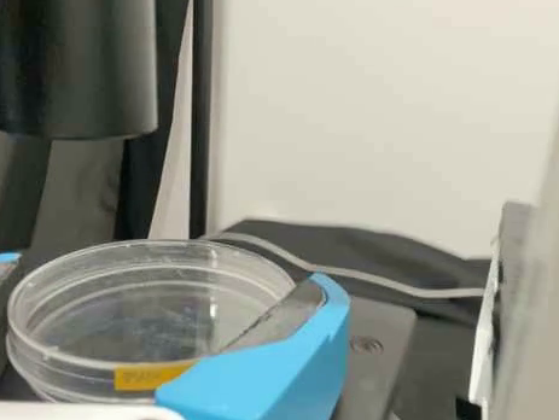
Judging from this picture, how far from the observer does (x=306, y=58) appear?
84.7cm

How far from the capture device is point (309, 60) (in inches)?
33.28

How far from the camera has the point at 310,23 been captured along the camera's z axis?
0.827m

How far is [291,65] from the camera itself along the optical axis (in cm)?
85.9

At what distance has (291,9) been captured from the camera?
2.729 ft

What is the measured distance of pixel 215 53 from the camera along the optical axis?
0.905m

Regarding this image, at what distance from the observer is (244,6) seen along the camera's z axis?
0.861 metres

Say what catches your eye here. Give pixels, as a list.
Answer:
- black tube [64, 47]
- dish [149, 313]

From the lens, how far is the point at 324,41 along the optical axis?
0.827 m
